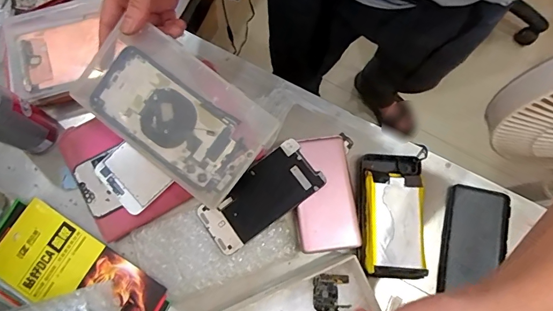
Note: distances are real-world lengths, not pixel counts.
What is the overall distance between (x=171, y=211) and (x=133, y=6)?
0.741 ft

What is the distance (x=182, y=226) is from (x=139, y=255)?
5.8 centimetres

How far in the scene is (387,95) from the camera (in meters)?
1.119

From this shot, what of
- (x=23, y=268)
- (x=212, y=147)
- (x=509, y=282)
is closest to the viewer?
(x=509, y=282)

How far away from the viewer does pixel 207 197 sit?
0.373 meters

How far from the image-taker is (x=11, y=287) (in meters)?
0.408

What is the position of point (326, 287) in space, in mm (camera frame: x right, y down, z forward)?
(55, 147, 441)

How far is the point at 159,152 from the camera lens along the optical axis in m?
0.373

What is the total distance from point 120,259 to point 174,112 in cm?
18.4

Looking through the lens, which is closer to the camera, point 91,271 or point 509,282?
point 509,282

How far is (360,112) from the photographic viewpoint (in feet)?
4.341

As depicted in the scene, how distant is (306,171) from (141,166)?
0.609 feet

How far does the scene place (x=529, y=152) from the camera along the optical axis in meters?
0.530

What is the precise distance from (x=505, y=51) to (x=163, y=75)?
1.342 meters

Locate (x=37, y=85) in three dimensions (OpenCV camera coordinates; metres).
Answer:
(-0.275, -0.080, 0.420)

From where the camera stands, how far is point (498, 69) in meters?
1.359

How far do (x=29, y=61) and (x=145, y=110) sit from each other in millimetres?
176

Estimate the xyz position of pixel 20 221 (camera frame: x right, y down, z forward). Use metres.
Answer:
(-0.290, 0.074, 0.415)

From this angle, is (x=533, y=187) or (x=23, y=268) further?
(x=533, y=187)

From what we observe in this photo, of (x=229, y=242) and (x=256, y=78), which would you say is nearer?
(x=229, y=242)

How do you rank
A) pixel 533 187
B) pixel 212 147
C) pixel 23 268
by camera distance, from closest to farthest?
1. pixel 212 147
2. pixel 23 268
3. pixel 533 187

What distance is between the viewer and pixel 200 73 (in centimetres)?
37.1

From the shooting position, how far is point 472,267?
0.473 metres
